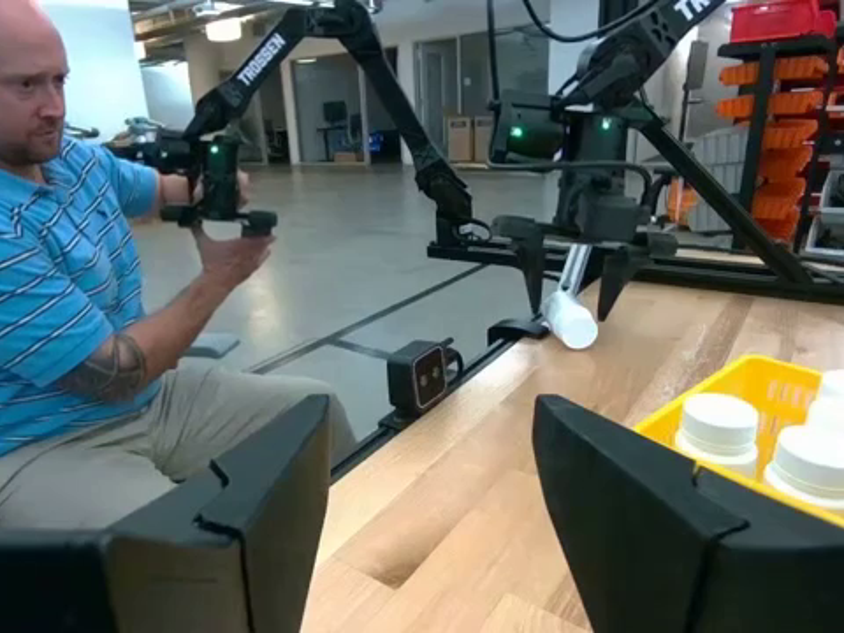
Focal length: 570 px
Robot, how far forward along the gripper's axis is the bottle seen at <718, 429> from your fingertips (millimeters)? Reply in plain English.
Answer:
The approach depth from the fingertips to the bottle seen at <718, 429> is about 162 millimeters.
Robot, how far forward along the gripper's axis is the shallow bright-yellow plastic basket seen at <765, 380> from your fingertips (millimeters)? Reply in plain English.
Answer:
The approach depth from the fingertips to the shallow bright-yellow plastic basket seen at <765, 380> is about 254 millimeters.
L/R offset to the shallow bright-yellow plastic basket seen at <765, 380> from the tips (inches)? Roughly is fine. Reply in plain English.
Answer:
To be in line with the shallow bright-yellow plastic basket seen at <765, 380>, the fingertips should slide 10 inches to the right.
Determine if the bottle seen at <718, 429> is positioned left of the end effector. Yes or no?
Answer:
No.
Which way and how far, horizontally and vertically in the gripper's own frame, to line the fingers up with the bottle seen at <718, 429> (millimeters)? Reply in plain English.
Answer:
Aligning the claw with the bottle seen at <718, 429> in the gripper frame takes 169 millimeters to the right and 103 millimeters down.
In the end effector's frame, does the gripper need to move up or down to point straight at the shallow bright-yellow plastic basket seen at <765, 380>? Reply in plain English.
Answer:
In the tool frame, the vertical direction toward the shallow bright-yellow plastic basket seen at <765, 380> is down.
